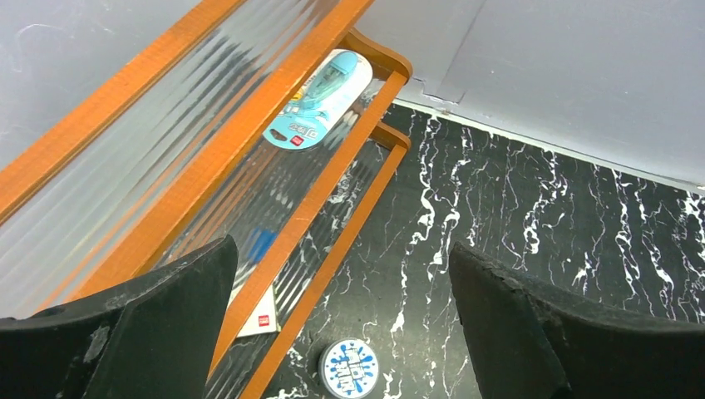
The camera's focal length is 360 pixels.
* **tool tip to the blue-white round lid (mm):** 289
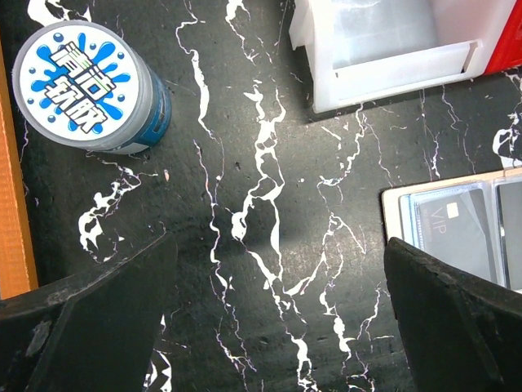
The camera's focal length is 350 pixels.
* **tool tip to the blue-lidded can (mm):** 123
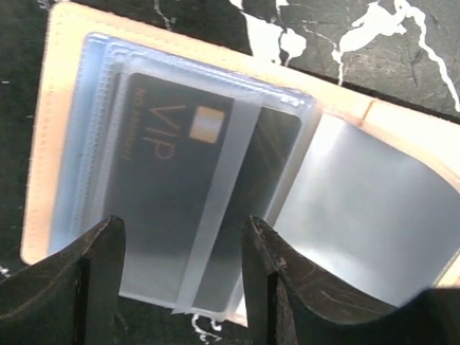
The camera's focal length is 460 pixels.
* **tool tip to the dark VIP card at 279,125 (mm):** 46
